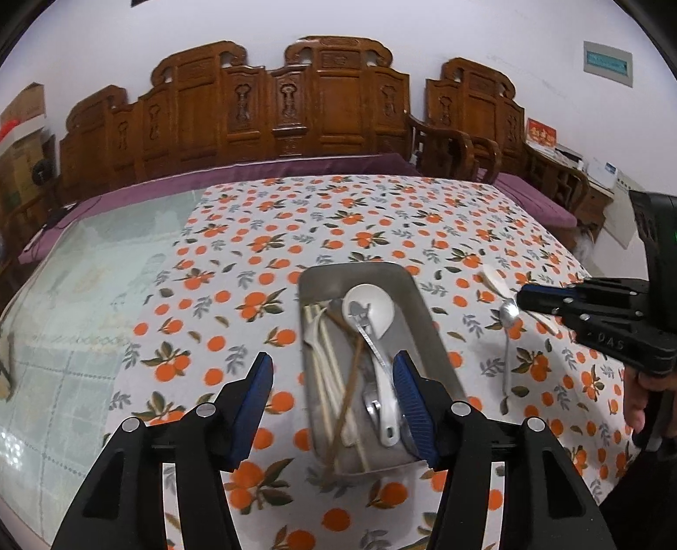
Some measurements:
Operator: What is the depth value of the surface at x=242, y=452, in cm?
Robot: 6.9 cm
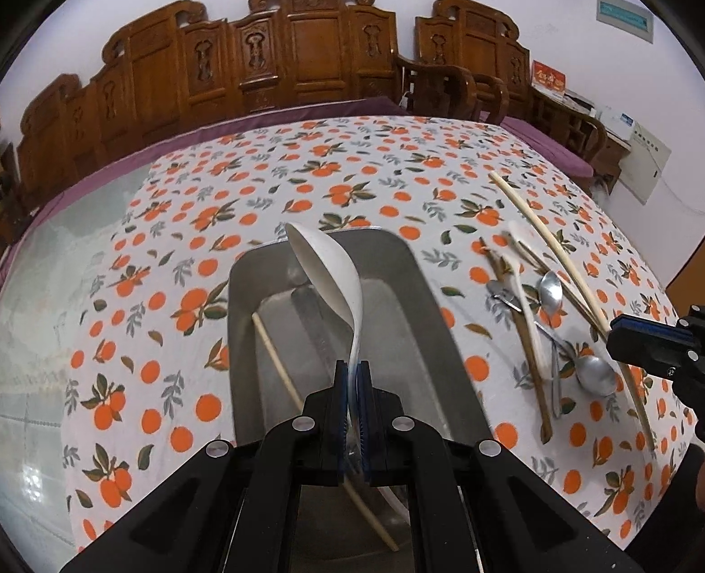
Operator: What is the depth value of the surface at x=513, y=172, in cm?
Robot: 39.9 cm
